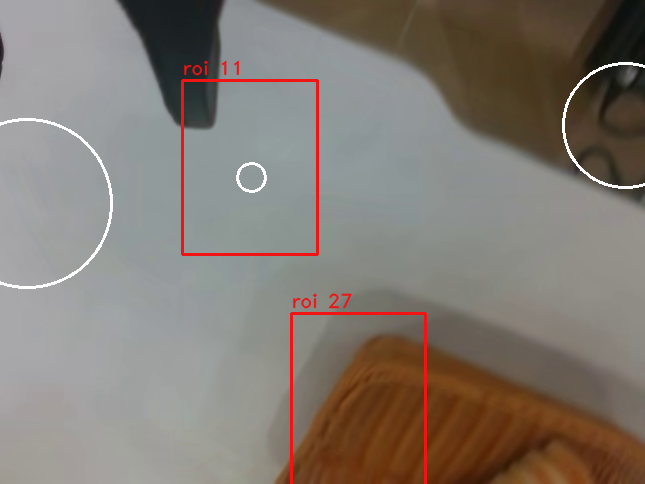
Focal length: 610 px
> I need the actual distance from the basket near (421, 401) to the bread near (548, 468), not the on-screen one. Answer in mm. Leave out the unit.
107
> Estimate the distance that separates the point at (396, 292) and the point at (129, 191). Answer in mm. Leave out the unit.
213
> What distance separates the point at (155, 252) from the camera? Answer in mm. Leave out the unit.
466
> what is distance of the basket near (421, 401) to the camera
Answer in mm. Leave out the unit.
498
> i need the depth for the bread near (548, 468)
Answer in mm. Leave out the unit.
479
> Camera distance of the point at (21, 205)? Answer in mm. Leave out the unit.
455
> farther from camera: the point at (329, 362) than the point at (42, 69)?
Yes
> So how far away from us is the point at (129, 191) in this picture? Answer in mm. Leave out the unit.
447
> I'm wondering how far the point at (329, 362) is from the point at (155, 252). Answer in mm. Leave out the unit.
163
